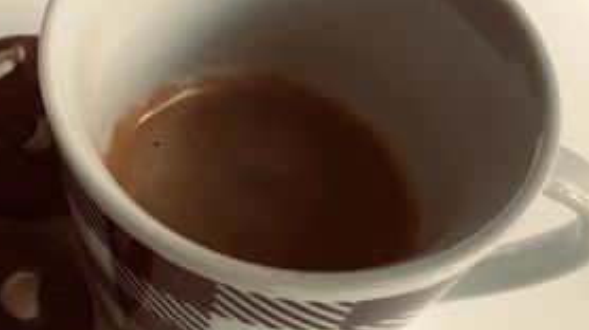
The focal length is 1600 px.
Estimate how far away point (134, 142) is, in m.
0.33
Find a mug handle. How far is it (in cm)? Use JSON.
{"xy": [551, 242], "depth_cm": 28.2}
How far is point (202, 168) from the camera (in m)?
0.32
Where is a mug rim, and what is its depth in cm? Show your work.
Pixel: (276, 273)
Opposite edges: (39, 79), (543, 189)
Span in the image = √((543 − 39)² + (189 − 79)²) = 516 px
Physical span ≈ 8.1 cm
Depth = focal length × physical span / span in the image = 1600 × 8.1 / 516 = 25.1 cm
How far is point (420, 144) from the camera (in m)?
0.31
